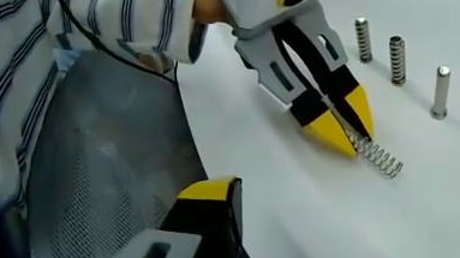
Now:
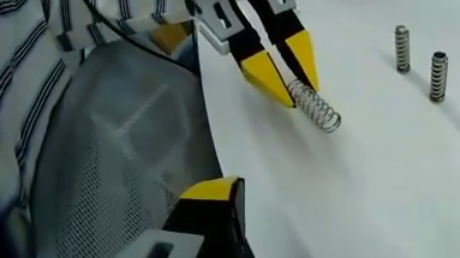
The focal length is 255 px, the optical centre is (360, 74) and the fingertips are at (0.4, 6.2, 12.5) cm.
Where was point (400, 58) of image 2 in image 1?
[362, 48]
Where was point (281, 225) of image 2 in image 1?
[275, 225]
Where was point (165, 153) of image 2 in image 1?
[150, 155]
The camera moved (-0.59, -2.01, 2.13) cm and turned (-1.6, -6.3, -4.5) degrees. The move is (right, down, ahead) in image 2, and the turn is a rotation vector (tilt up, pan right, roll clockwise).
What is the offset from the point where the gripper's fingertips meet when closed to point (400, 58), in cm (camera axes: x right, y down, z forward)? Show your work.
Match in image 1: (362, 48)
Lens distortion: small
With the camera's turn undone = (362, 48) rotated by (1.6, 6.3, 4.5) degrees = (393, 42)
Shift in y = 42 − 58 = -16 px
Pixels from centre = 42 − 74 = -32 px
Depth = (focal length × move down − pixels from centre × move ahead) / shift = (255 × (-2.01) − (-32) × 2.13) / (-16) = (-512.55 − (-68.16)) / (-16) = -444.39 / (-16) = 27.8 cm
Right of the camera = (x − centre x) × depth / focal length = (400 − 360) × 27.8 / 255 = 4.4 cm
Down from the camera = (y − centre y) × depth / focal length = (58 − 74) × 27.8 / 255 = -1.7 cm
Offset = (right, down, depth) − fingertips = (4.4, -1.7, 27.8) − (0.4, 6.2, 12.5) = (4.0, -7.9, 15.3) cm
Between the fingers? no
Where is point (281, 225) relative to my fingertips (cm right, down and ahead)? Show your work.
Match in image 1: (275, 225)
Lens distortion: too large to triangulate
Estimated depth ≈ 18.1 cm
Right of the camera ≈ -6.7 cm
Down from the camera ≈ 12.8 cm
Offset = (right, down, depth) − fingertips = (-6.7, 12.8, 18.1) − (0.4, 6.2, 12.5) = (-7.1, 6.6, 5.6) cm
Between the fingers? no
